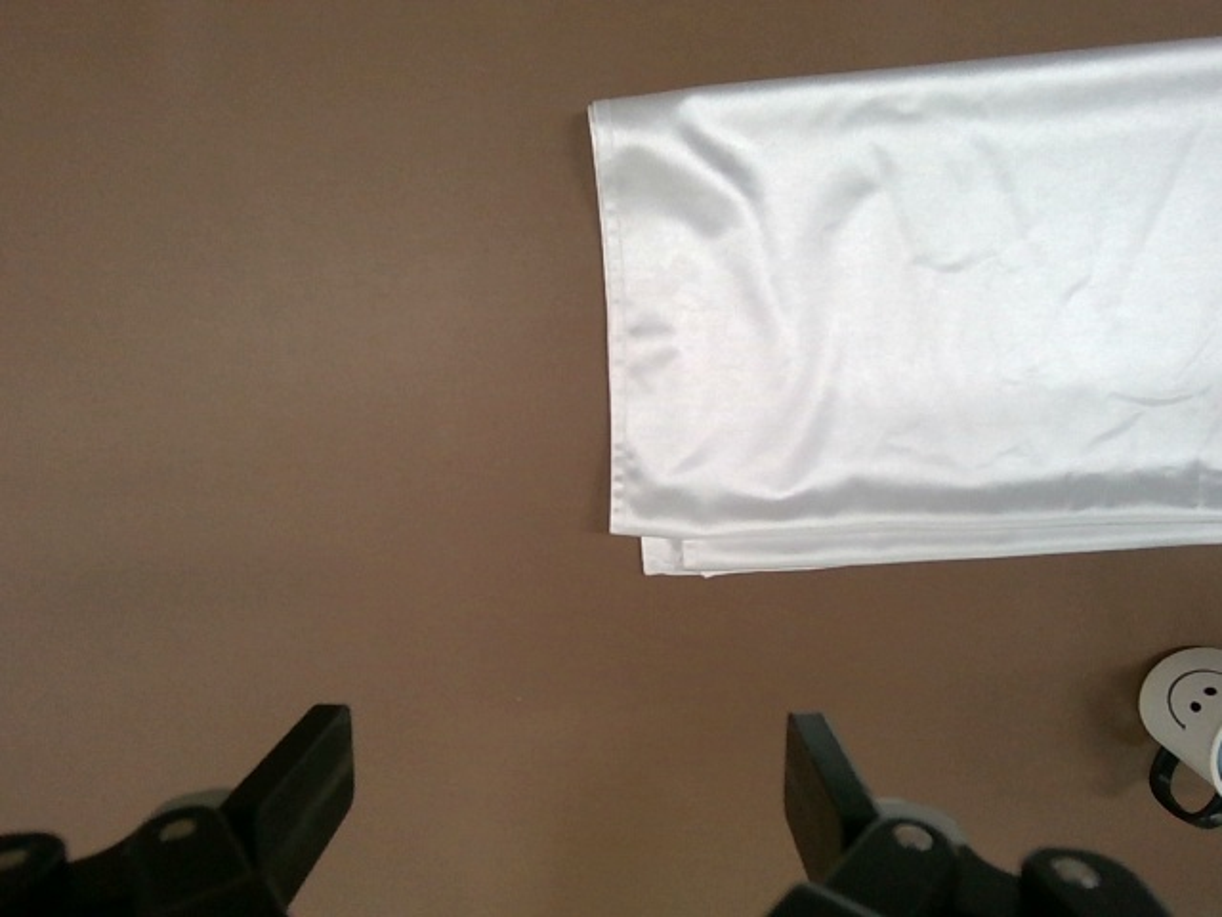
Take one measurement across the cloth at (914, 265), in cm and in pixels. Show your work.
Actual size ≈ 35.4 cm
Edge pixels: (902, 68), (933, 558)
Size in pixels = √((933 - 902)² + (558 - 68)²) = 491 px
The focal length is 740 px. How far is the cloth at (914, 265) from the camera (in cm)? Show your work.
Distance from the camera = focal length · actual size / size in pixels = 740 · 35.4 / 491 = 53.4 cm
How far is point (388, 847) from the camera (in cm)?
63.0
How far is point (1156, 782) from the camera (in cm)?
56.8
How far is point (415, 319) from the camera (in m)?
0.56
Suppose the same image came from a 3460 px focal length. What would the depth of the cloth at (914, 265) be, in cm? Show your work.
Distance from the camera = focal length · actual size / size in pixels = 3460 · 35.4 / 491 = 249.5 cm
